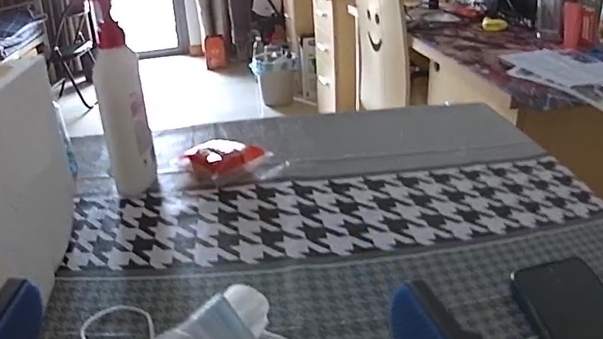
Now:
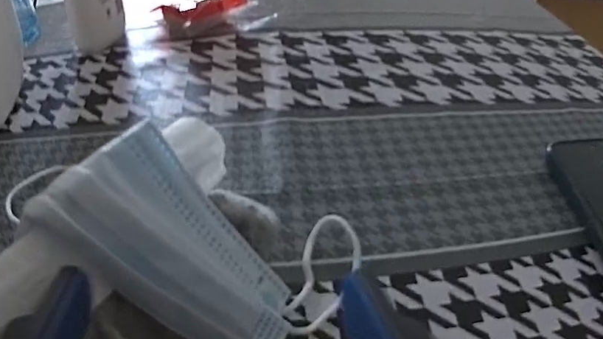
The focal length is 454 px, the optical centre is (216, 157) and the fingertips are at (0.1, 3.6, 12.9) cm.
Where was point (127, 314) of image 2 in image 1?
out of view
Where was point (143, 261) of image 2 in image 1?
out of view
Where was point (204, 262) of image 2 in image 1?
out of view
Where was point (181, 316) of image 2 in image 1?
out of view
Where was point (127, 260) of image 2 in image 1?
out of view
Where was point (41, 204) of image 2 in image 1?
out of view
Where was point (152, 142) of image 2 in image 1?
[225, 311]
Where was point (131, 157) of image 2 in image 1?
[213, 323]
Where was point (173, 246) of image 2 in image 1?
out of view
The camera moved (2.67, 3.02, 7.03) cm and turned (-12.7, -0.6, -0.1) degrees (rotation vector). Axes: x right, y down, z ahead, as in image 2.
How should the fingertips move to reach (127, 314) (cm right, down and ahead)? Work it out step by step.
In image 1: out of view, so can't triangulate
Estimated depth ≈ 13.0 cm
Right of the camera ≈ -2.7 cm
Down from the camera ≈ 4.8 cm
Offset = (right, down, depth) − fingertips = (-2.7, 4.8, 13.0) − (0.1, 3.6, 12.9) = (-2.8, 1.2, 0.1) cm
Between the fingers? maybe
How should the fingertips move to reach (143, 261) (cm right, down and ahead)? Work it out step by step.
In image 1: out of view, so can't triangulate
Estimated depth ≈ 12.6 cm
Right of the camera = (x − centre x) × depth ÷ focal length = (143 − 216) × 12.6 ÷ 454 = -2.0 cm
Down from the camera = (y − centre y) × depth ÷ focal length = (261 − 157) × 12.6 ÷ 454 = 2.9 cm
Offset = (right, down, depth) − fingertips = (-2.0, 2.9, 12.6) − (0.1, 3.6, 12.9) = (-2.1, -0.7, -0.3) cm
Between the fingers? maybe
